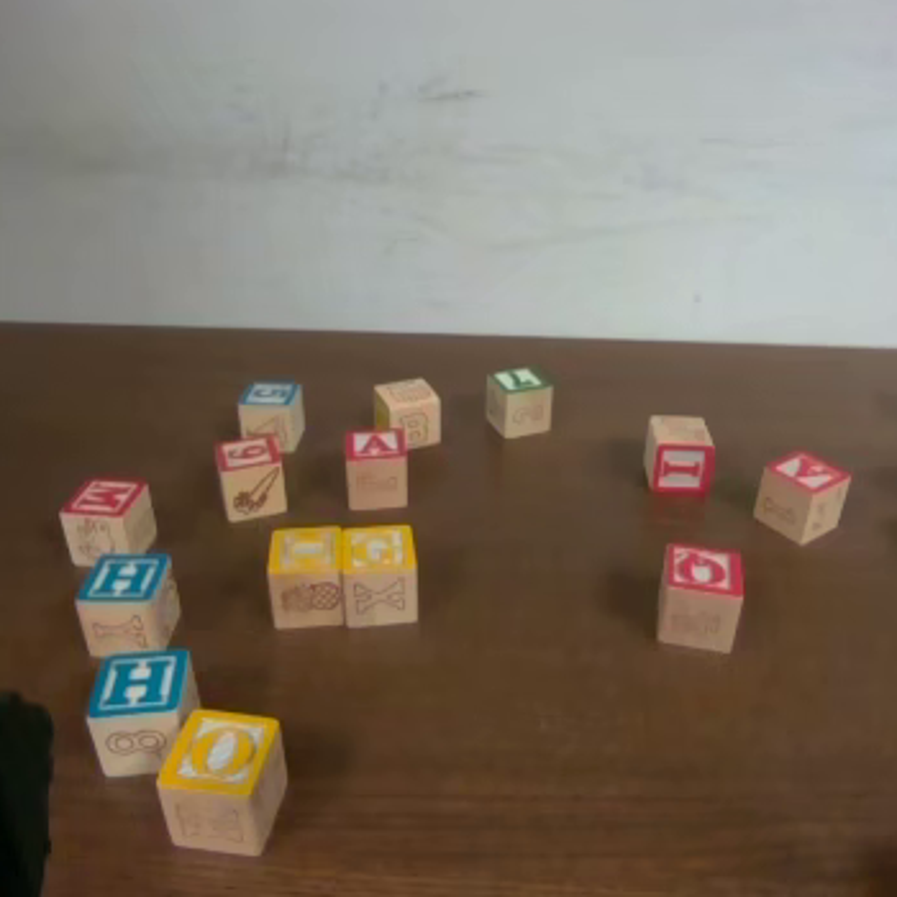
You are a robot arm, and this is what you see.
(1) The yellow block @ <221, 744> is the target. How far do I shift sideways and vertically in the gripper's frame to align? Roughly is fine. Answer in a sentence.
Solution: Move 7 centimeters left and 13 centimeters down.
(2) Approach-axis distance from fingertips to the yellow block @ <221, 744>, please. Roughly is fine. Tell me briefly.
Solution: Approximately 12 centimeters.
